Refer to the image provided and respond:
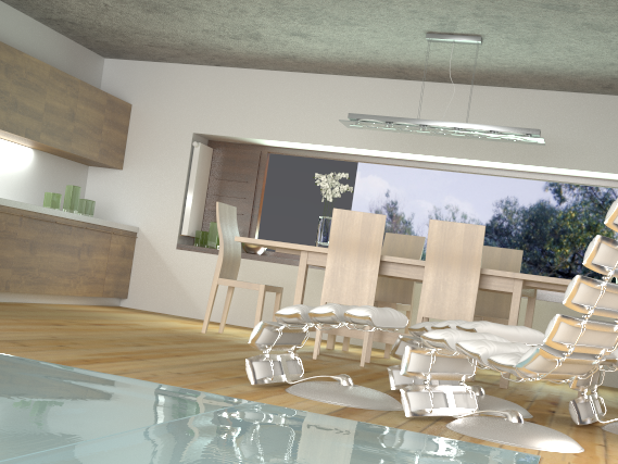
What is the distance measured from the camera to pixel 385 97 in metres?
8.91

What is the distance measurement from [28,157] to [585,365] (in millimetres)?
6110

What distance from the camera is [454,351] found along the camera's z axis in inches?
153

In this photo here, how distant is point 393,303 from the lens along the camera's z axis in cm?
758

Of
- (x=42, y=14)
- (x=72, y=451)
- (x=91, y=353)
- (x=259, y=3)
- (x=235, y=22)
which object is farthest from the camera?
(x=42, y=14)

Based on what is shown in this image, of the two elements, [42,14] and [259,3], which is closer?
[259,3]

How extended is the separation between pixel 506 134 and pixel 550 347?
3657 millimetres

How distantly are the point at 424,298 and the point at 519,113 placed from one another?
9.66ft

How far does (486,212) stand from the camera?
8.98 m

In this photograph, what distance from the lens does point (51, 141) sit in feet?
27.1

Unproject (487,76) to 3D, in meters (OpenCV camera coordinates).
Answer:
(1.51, -1.31, 8.31)

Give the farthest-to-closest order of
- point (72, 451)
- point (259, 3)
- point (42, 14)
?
point (42, 14) → point (259, 3) → point (72, 451)

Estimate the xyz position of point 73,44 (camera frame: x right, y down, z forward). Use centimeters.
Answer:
(-224, -178, 914)

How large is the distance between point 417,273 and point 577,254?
107 inches

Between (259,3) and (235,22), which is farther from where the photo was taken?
(235,22)

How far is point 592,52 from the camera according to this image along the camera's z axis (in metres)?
7.15

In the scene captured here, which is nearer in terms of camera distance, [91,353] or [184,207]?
[91,353]

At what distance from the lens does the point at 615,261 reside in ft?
11.8

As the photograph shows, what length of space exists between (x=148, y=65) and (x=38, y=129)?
6.08 ft

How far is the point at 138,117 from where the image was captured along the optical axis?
31.4 ft

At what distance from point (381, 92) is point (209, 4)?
222 cm

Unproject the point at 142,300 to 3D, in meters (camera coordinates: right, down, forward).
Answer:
(-1.64, 0.67, 9.39)

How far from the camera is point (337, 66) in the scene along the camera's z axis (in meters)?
8.71
